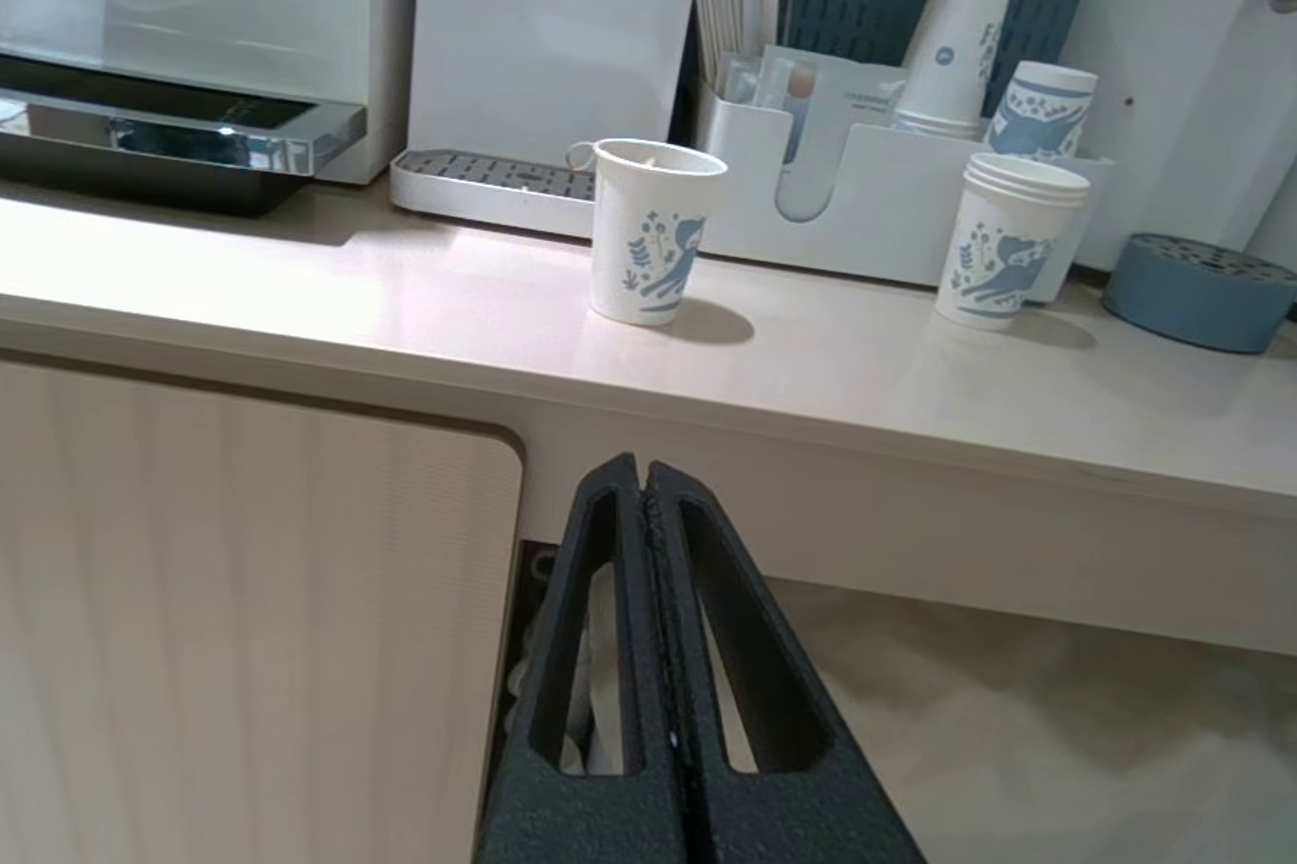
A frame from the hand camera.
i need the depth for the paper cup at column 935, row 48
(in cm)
67 centimeters
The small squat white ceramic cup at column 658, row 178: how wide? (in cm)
6 centimeters
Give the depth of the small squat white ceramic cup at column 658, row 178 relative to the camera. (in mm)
488 millimeters
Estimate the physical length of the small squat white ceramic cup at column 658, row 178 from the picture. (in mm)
103 millimeters
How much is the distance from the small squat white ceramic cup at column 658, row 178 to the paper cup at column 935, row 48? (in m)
0.32 meters
